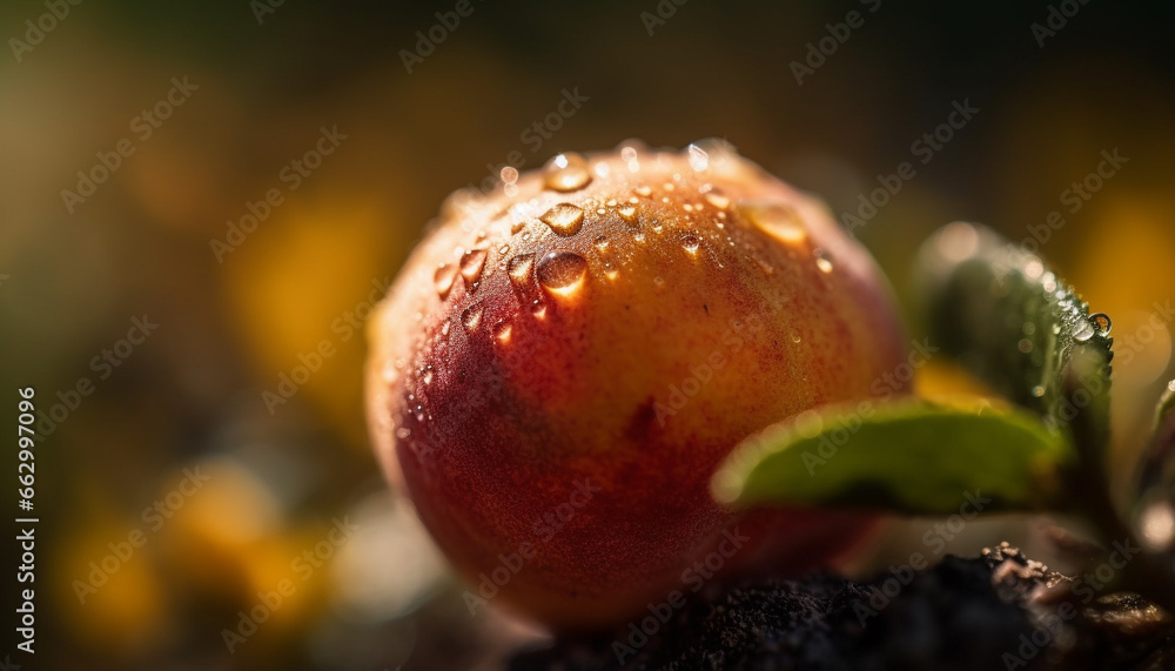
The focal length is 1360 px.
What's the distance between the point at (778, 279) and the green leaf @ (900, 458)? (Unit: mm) 29 mm
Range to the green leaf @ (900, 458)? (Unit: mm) 136 mm
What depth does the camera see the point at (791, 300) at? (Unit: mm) 156 mm
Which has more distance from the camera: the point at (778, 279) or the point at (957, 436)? the point at (778, 279)
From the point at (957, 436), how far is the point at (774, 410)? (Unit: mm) 23 mm
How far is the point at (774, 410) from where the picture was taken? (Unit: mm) 152 mm
